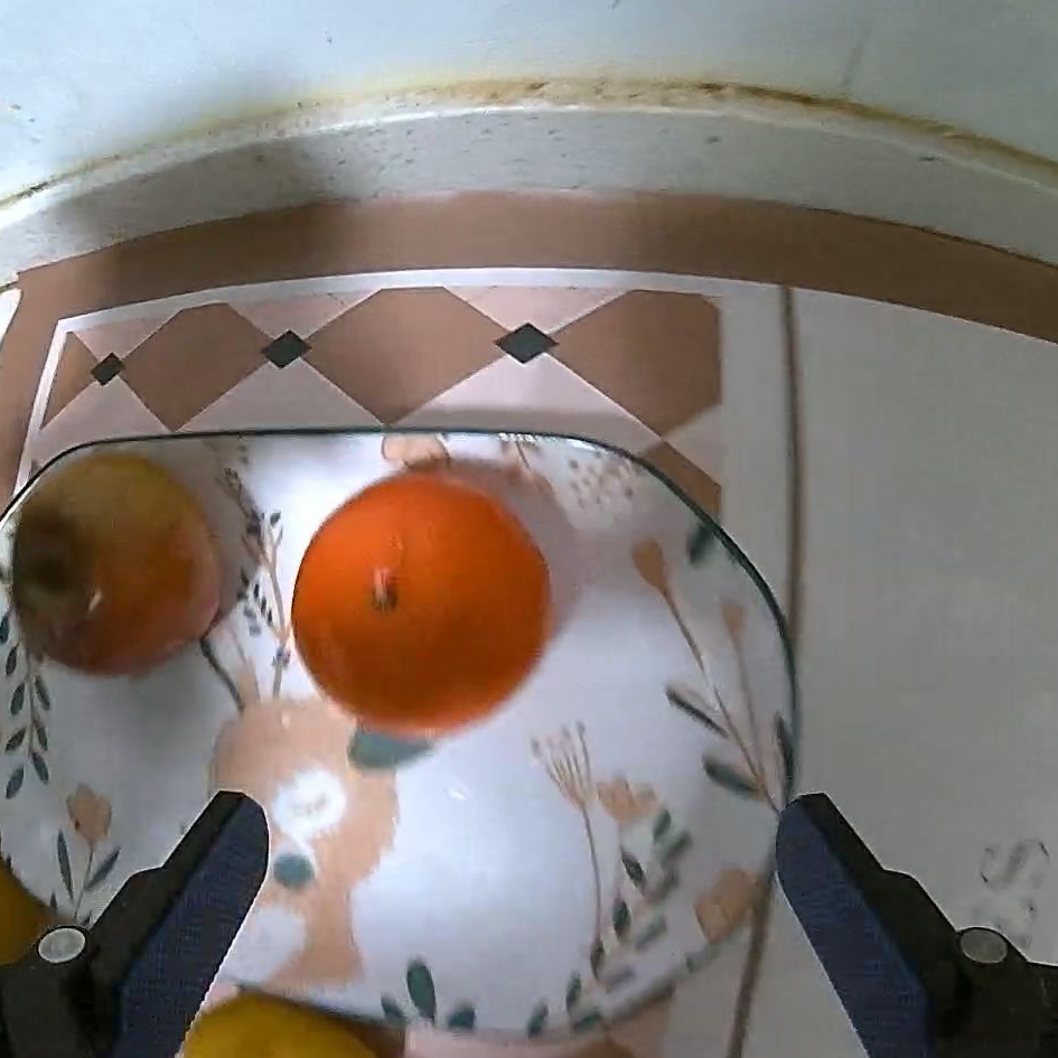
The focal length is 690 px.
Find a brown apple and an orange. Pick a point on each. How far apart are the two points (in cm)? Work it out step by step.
Brown apple: pixel (116, 560), depth ≈ 15.1 cm
Orange: pixel (421, 590), depth ≈ 14.3 cm
Difference in the image plane ≈ 8.0 cm
Depth difference = 15.1 - 14.3 = 0.8 cm
Total distance = √(difference in the image plane² + depth difference²) = √(8.0² + 0.8²) = 8.0 cm
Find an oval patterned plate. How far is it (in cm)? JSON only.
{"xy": [533, 873], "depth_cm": 18.0}
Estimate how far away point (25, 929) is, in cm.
18.2
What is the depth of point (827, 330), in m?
0.193
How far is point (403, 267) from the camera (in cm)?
21.3
